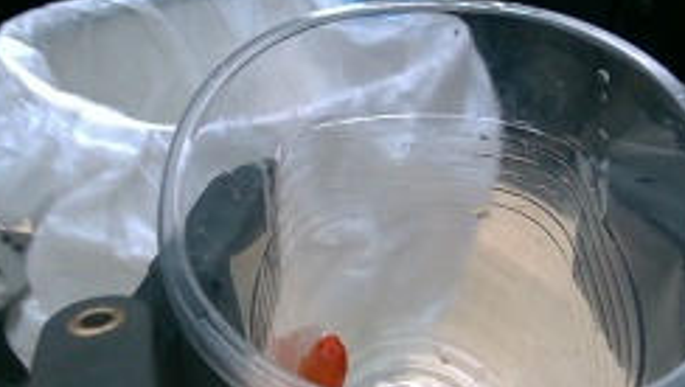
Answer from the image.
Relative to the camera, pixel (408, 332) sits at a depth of 0.182 metres.
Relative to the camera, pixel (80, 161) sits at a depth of 0.219 metres.
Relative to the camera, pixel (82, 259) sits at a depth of 0.229 metres.
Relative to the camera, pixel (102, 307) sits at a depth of 0.073 metres.
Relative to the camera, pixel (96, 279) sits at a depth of 0.235 metres.
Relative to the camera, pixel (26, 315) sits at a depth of 0.265 metres.
